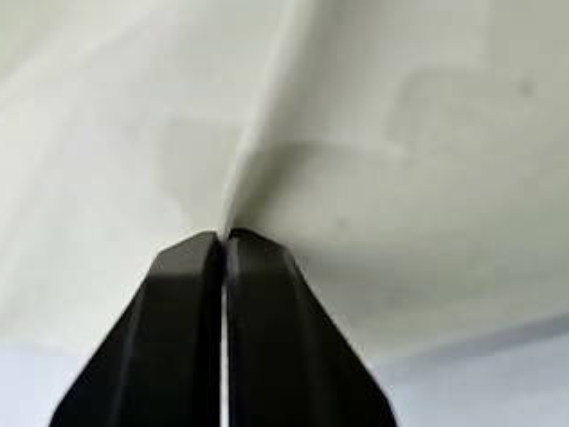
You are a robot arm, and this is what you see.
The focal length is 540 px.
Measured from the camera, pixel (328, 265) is 3.8 in away.
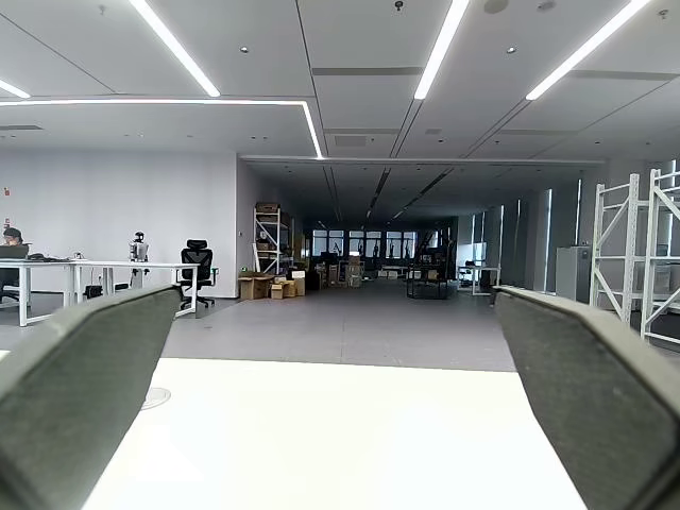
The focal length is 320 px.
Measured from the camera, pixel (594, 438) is 2.4 in away.
